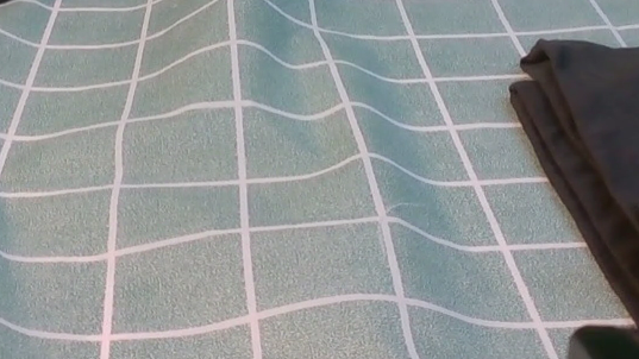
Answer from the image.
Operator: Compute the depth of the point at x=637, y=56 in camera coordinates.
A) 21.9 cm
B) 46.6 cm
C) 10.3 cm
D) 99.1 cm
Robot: B)
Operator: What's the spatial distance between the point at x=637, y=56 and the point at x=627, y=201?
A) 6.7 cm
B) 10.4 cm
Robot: B)
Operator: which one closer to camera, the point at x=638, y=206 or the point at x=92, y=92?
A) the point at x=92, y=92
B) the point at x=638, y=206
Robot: B)
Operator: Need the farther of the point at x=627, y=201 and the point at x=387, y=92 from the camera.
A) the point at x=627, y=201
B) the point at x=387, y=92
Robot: B)
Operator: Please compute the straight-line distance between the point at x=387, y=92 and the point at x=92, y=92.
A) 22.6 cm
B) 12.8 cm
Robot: B)
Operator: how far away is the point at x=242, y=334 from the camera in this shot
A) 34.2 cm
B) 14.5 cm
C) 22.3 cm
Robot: A)
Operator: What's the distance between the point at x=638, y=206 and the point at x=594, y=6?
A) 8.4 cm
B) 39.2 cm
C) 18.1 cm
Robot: C)
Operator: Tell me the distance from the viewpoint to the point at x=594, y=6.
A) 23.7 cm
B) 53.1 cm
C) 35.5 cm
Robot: B)
